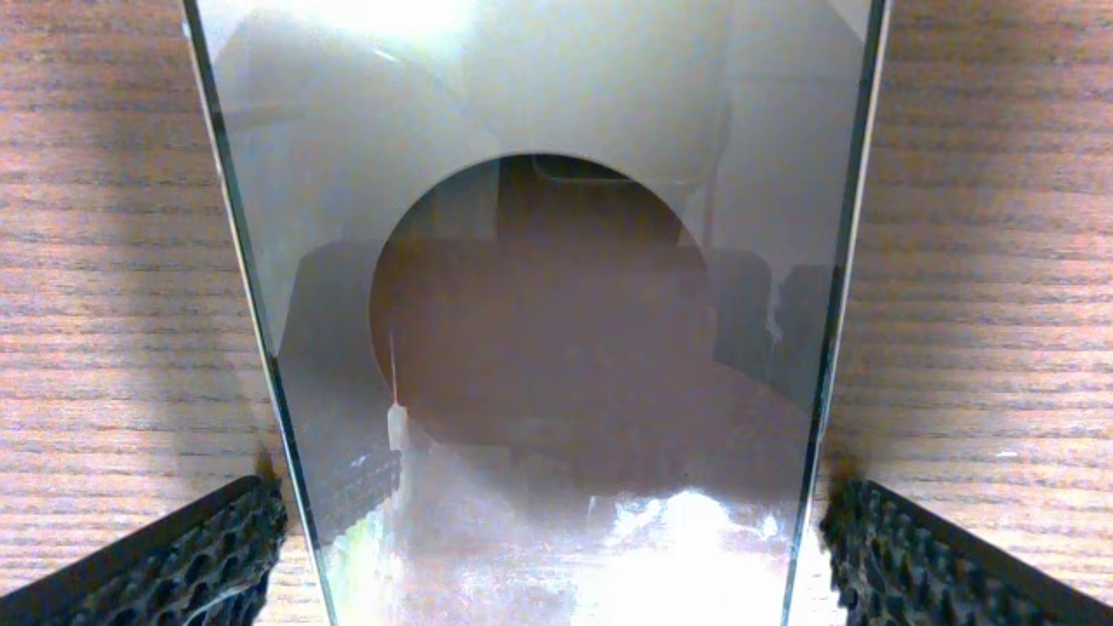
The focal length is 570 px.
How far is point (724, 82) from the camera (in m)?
0.063
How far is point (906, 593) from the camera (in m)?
0.071
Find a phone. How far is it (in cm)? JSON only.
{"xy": [543, 179], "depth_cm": 6.8}
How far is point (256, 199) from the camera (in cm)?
7.0
